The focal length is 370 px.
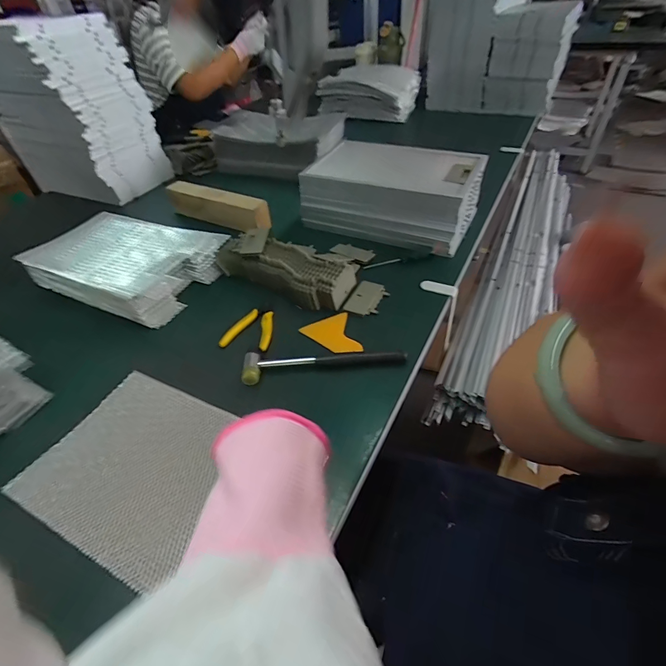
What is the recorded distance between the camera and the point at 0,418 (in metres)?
0.489

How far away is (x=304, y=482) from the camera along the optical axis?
160 millimetres

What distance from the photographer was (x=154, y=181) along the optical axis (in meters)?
1.028

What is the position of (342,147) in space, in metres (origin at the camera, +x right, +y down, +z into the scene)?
(0.023, -0.441, 0.881)

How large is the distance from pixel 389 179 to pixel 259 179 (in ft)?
1.395

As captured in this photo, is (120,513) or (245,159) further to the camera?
(245,159)

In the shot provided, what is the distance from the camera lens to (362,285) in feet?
2.140

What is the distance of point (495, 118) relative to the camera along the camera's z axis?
4.317ft

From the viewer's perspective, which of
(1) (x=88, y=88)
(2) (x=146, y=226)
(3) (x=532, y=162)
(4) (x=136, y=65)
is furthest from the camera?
(4) (x=136, y=65)

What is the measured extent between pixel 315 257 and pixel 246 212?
9.61 inches

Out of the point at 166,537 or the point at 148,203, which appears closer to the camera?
the point at 166,537

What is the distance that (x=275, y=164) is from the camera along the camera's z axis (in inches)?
40.64

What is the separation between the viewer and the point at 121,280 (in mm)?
635

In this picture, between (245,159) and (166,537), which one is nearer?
(166,537)

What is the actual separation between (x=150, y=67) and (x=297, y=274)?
51.55 inches

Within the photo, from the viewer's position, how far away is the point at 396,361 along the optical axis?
532 millimetres

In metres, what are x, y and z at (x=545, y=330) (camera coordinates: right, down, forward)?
(0.165, -0.002, 0.288)

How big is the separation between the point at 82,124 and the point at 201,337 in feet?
2.156

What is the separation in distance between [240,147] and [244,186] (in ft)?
0.344

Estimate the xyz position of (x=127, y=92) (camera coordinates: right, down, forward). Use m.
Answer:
(-0.515, -0.601, 0.928)

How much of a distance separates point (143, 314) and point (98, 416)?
7.06 inches

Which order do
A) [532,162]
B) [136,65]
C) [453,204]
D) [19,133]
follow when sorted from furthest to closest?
[136,65] > [532,162] > [19,133] > [453,204]

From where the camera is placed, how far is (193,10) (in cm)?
134.7
